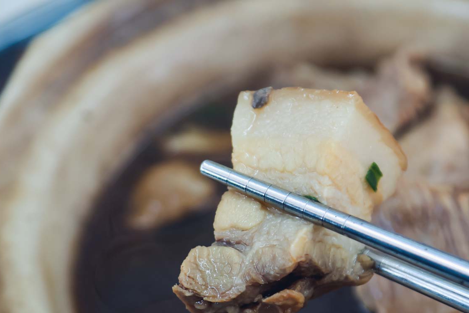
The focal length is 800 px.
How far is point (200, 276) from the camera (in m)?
0.182
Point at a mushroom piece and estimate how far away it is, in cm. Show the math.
Location: (168, 194)
Edges: (127, 214), (205, 178)
Apparent size = sqrt((205 - 127)^2 + (214 - 178)^2) = 86 px
True size ≈ 2.9 cm
Distance from the camera = focal length * true size / apparent size = 800 * 2.9 / 86 = 27.0 cm
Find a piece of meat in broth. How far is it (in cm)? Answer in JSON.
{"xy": [274, 237], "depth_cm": 18.3}
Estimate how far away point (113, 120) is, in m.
0.274
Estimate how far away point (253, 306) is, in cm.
18.6
